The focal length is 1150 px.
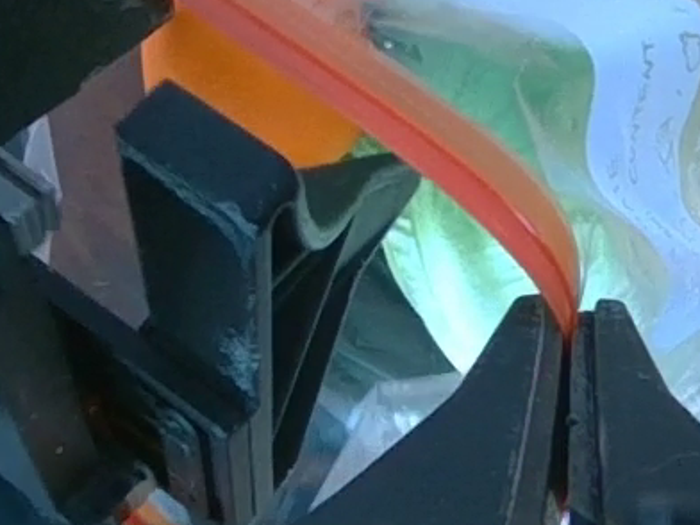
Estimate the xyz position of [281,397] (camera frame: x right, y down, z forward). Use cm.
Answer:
(-1.0, 2.3, 20.4)

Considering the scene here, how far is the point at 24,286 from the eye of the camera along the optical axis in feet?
0.496

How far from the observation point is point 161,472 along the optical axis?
200 millimetres

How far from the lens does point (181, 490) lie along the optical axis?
0.200 m

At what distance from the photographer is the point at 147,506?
21.0cm

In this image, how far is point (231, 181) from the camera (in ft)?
0.445

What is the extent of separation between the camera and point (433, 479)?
0.089 meters

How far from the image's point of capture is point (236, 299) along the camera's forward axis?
149 mm

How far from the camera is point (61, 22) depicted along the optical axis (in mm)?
245

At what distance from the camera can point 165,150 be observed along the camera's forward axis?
137mm
